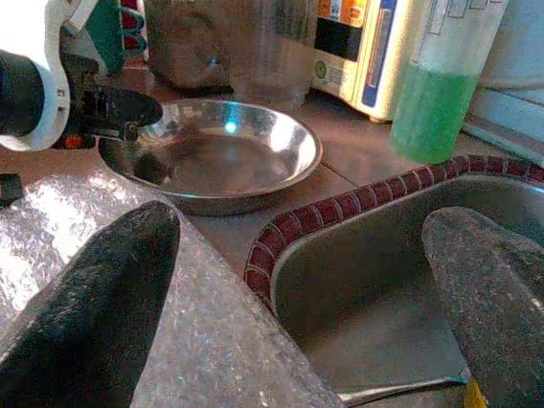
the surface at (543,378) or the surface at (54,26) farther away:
The surface at (54,26).
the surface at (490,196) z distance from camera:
38 centimetres.
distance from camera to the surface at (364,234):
32 centimetres.
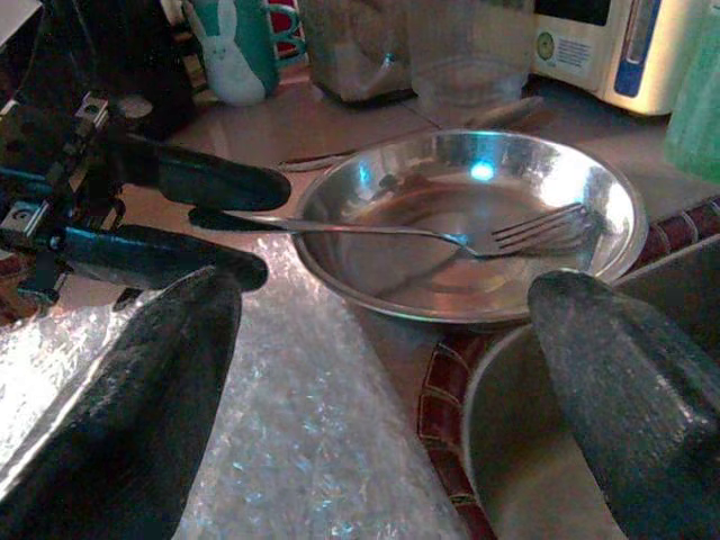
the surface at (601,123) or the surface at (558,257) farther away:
The surface at (601,123).
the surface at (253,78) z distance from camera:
45 centimetres.
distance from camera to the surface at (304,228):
23 centimetres.
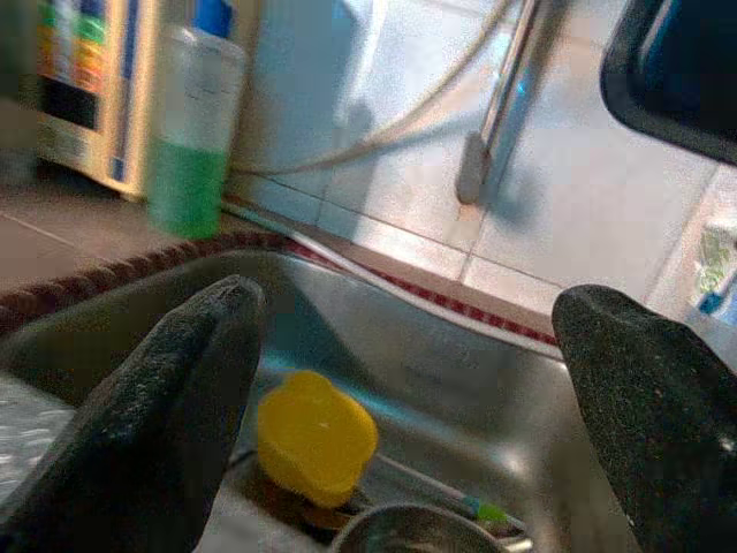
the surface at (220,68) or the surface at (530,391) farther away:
The surface at (530,391).
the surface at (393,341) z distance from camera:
49 centimetres.
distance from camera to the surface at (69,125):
43 centimetres.
